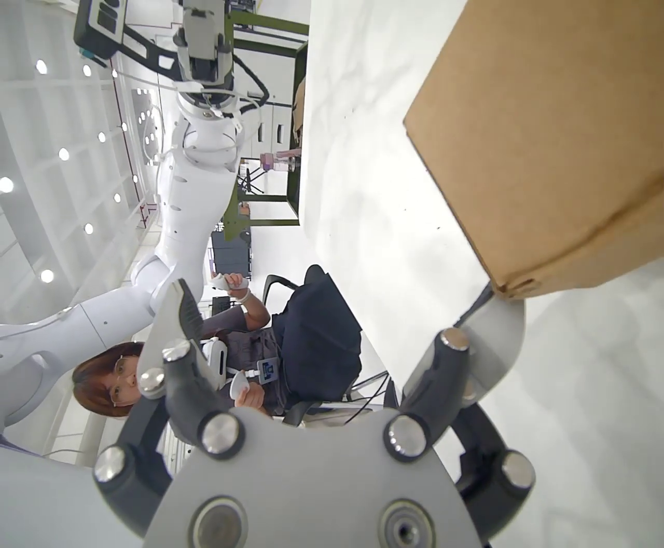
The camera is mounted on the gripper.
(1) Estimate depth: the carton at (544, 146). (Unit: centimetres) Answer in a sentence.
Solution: I'd estimate 5.2 centimetres.
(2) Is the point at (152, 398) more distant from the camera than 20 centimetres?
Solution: No
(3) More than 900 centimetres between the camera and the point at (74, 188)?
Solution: No
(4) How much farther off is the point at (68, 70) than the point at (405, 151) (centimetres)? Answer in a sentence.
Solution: Depth difference is 375.2 centimetres.
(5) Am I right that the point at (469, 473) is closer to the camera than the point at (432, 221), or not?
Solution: Yes
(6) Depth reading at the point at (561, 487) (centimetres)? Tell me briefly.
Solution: Maybe 11.6 centimetres.
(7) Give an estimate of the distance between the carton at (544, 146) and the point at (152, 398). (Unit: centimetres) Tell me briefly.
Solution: About 12.6 centimetres.
